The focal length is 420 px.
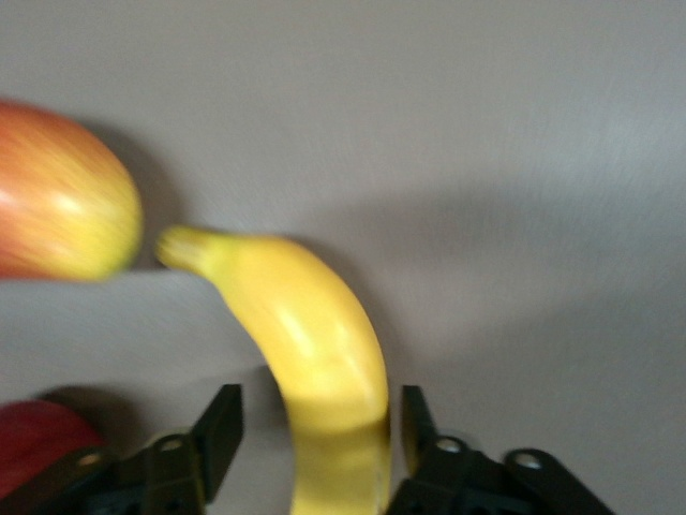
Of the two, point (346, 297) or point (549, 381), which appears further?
point (549, 381)

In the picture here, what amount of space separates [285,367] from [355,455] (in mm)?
36

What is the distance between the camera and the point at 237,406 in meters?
0.151

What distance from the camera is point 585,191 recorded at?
16.2cm

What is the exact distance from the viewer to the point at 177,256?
0.156m

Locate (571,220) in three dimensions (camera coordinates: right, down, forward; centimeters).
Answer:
(8.9, -1.6, 16.3)

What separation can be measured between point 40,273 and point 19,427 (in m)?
0.055

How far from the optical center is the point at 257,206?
0.170 metres

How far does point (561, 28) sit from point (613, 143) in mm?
49

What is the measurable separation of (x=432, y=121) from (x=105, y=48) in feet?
0.450

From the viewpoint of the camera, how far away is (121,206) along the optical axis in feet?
0.462

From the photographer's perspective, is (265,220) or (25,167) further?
(265,220)

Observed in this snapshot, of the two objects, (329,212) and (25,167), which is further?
(329,212)

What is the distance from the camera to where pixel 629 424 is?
16.7 cm

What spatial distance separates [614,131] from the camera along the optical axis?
0.160m

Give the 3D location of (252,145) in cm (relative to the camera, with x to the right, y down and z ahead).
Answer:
(-3.8, -4.7, 16.9)

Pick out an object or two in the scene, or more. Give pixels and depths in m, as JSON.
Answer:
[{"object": "banana", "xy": [316, 349], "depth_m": 0.135}]

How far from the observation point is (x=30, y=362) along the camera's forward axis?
180 millimetres
